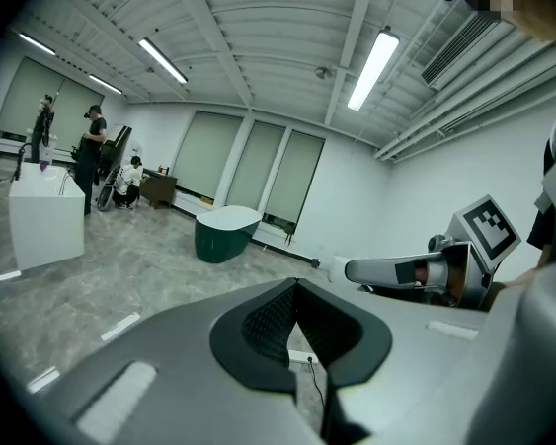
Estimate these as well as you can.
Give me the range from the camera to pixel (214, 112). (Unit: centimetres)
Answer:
302.1
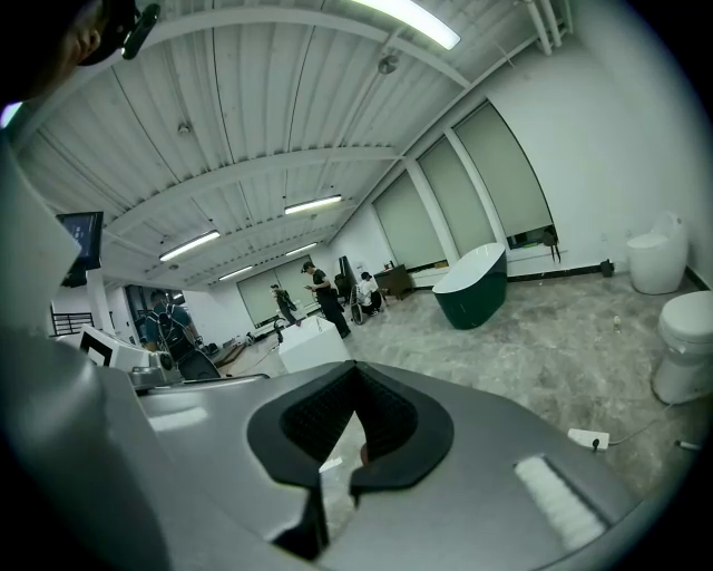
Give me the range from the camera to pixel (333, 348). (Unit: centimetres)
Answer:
191.6
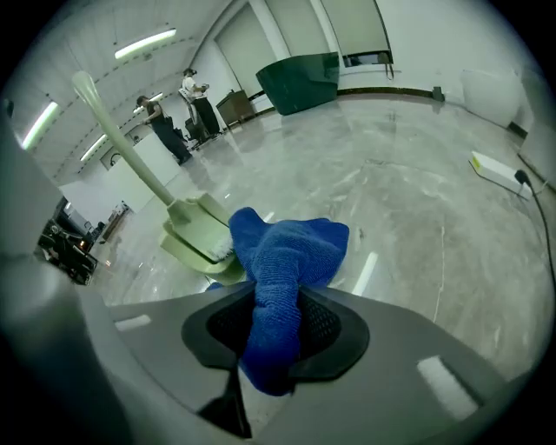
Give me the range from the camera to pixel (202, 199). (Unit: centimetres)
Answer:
15.9
